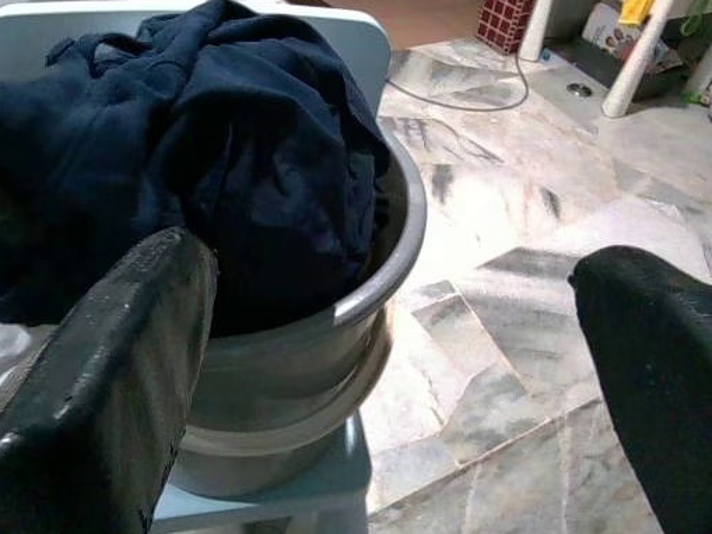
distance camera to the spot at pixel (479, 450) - 97.0 cm.
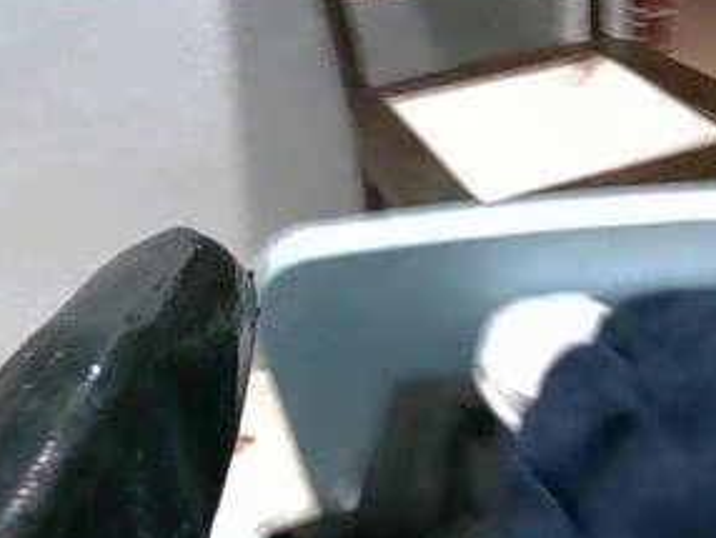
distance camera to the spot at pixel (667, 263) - 50.7 cm.
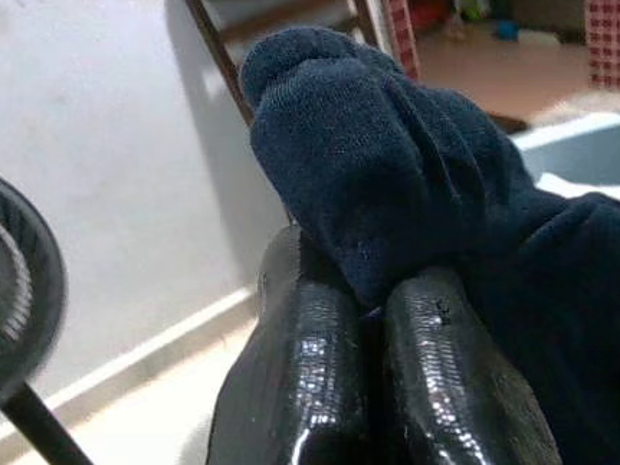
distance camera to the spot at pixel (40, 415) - 73.9 cm.
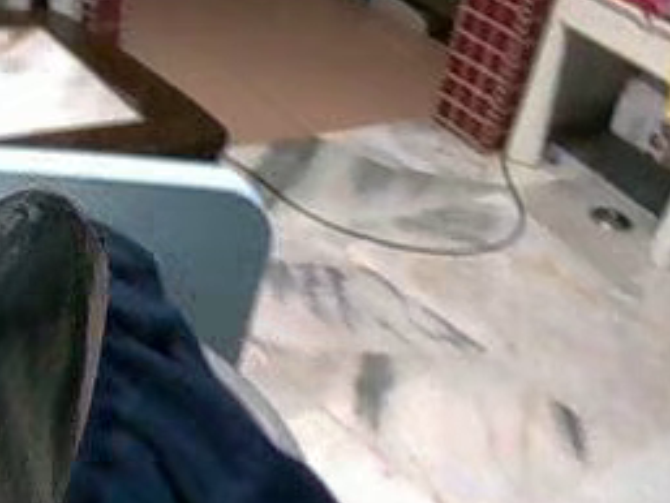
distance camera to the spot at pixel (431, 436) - 143.7 cm.
